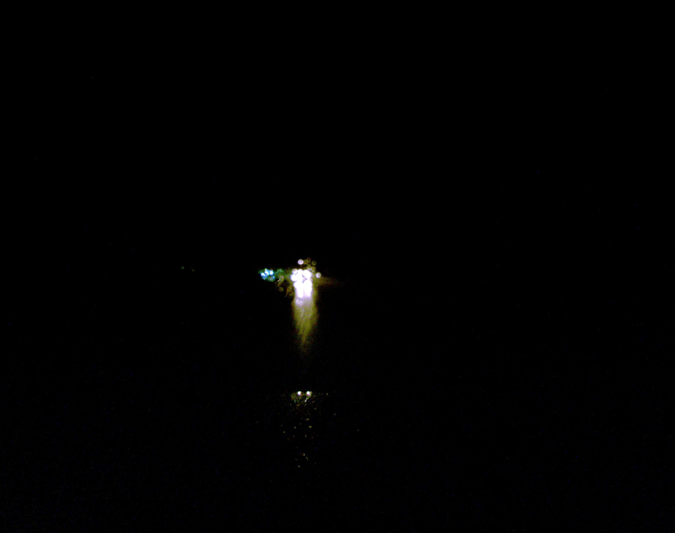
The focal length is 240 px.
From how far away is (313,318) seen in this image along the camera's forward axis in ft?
25.7

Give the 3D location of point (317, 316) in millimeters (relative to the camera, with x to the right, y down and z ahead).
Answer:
(-746, 1635, 8289)

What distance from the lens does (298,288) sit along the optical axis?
66.7 ft

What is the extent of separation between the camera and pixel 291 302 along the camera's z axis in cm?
1206

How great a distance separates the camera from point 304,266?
184 feet

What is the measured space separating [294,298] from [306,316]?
18.0ft

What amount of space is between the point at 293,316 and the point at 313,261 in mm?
43697

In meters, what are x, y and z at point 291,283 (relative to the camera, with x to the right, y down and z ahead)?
(-5.31, 1.64, 26.35)

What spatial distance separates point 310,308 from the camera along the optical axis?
999cm

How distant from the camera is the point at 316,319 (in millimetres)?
7854

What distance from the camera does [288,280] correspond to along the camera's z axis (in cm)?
3246

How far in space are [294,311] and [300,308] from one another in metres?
0.97

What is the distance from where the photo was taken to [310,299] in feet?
40.9

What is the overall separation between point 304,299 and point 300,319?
17.1 feet

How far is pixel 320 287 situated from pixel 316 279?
12.1 meters

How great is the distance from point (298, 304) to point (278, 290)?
587 cm

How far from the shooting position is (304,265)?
57157 millimetres

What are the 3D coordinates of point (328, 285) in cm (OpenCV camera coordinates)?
(-98, 148, 2200)
